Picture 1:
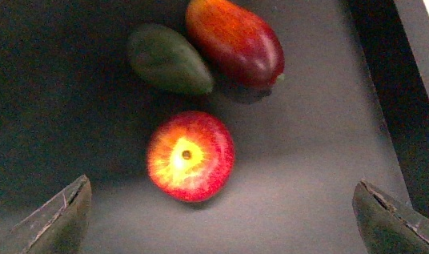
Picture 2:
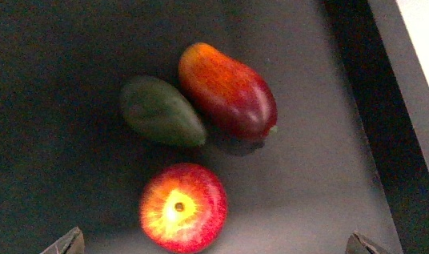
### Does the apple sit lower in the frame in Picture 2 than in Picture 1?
yes

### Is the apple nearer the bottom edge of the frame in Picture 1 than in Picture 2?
no

